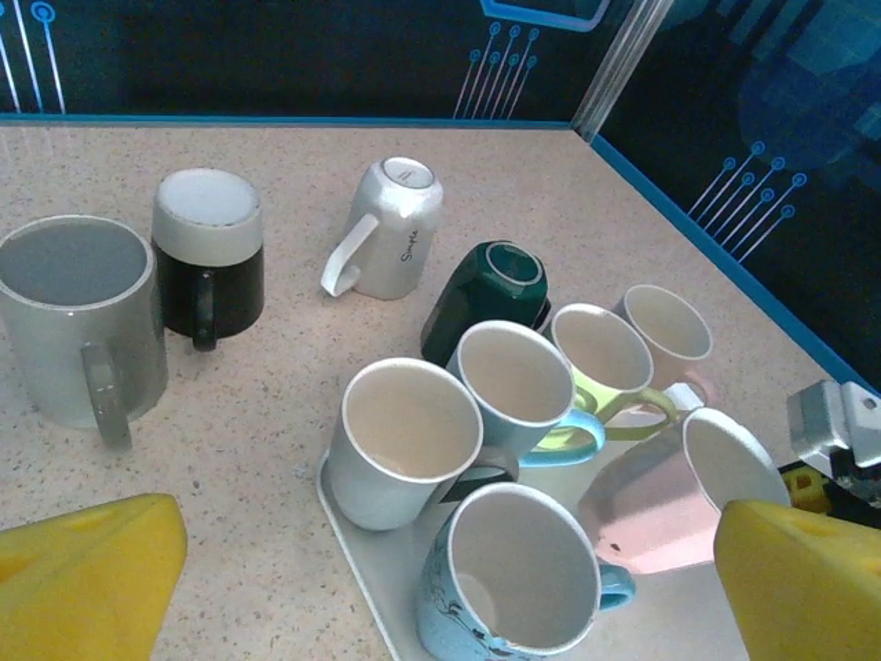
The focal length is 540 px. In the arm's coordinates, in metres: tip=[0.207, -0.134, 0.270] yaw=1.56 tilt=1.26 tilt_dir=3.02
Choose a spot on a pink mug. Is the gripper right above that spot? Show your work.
Pink mug: at (650, 512)
Going straight down, the gripper lands: below the picture
Gap right in the picture: about 0.165 m
Gap up in the picture: about 0.092 m
Picture right, in the arm's axes = (cos(yaw), sin(yaw)) = (cos(1.56), sin(1.56)) = (0.011, 1.000)
Picture up, in the arm's axes = (-sin(yaw), cos(yaw)) = (-1.000, 0.011)
Move = gap right * picture right + gap up * picture up = 0.165 * (0.011, 1.000) + 0.092 * (-1.000, 0.011) = (-0.090, 0.166) m
Target = tip + move = (0.207, -0.134) + (-0.090, 0.166) = (0.117, 0.032) m
Length of the move = sqrt((-0.090)^2 + 0.166^2) = 0.189 m
Lined up (within 0.02 m)? 0.189 >= 0.02, so no
